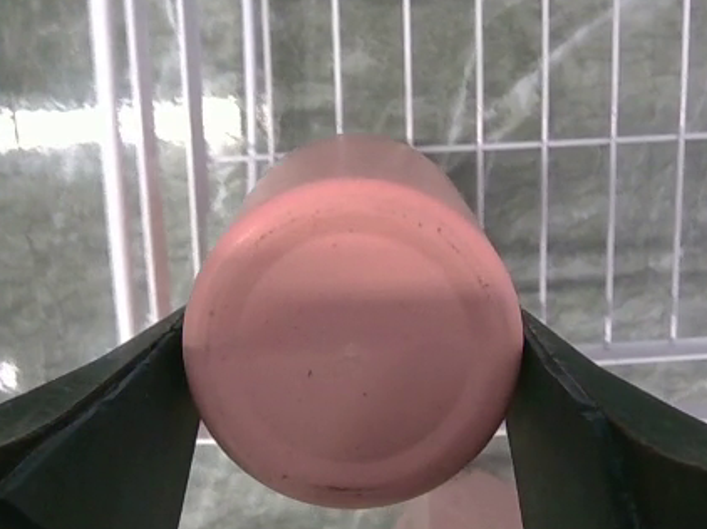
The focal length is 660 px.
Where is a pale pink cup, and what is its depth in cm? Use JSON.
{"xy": [354, 337], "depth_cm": 11.2}
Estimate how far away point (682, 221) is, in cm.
30.4
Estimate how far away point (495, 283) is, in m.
0.112
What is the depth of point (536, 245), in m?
0.305
